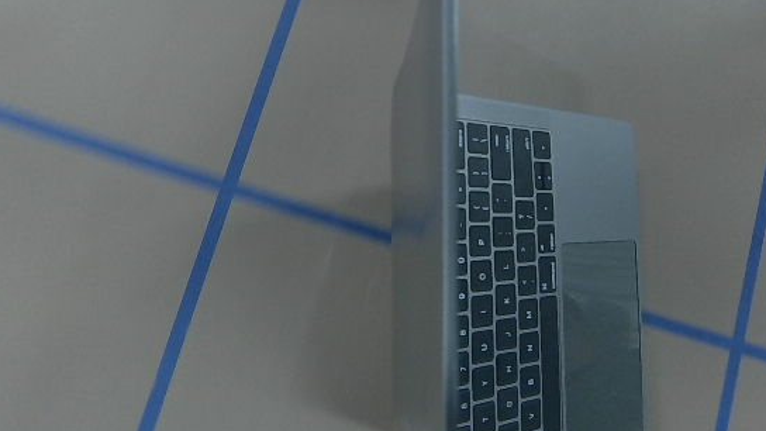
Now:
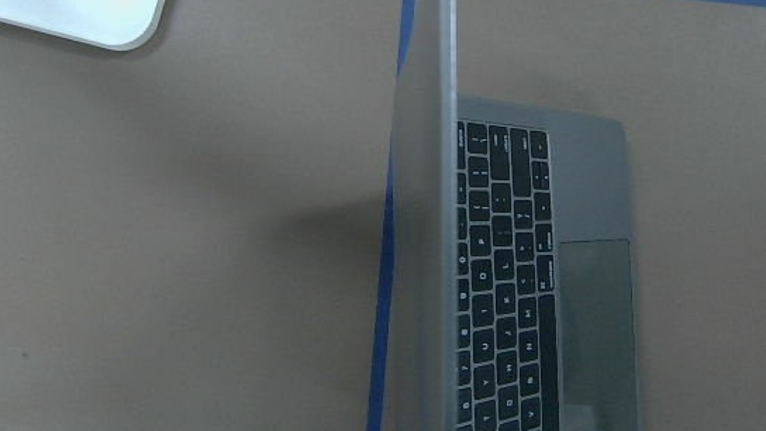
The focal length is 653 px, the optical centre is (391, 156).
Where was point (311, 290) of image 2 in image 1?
out of view
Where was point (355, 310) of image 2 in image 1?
[258, 0]
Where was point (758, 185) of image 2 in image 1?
out of view
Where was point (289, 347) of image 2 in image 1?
[184, 17]
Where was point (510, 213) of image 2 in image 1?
moved
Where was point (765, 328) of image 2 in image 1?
[639, 116]
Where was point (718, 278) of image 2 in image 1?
[607, 61]
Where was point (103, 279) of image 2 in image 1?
out of view
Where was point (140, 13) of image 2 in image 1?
out of view
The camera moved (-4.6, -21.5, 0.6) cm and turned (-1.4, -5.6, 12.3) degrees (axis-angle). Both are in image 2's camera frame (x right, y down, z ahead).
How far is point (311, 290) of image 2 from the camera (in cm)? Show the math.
Same point in image 1: out of view, so can't triangulate
Depth ≈ 46.7 cm
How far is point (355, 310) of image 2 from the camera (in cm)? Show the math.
Same point in image 1: (258, 0)
Lens distortion: small
Corrected for the turn = (258, 0) rotated by (1.4, 5.6, -12.3) degrees = (291, 11)
Shift in y = 11 - 310 = -299 px
Pixels from centre = 11 - 156 = -145 px
Depth = (focal length * move down - pixels from centre * move ahead) / shift = (653 * (-21.5) - (-145) * 0.6) / (-299) = (-14039.5 - (-87)) / (-299) = -13952.5 / (-299) = 46.7 cm
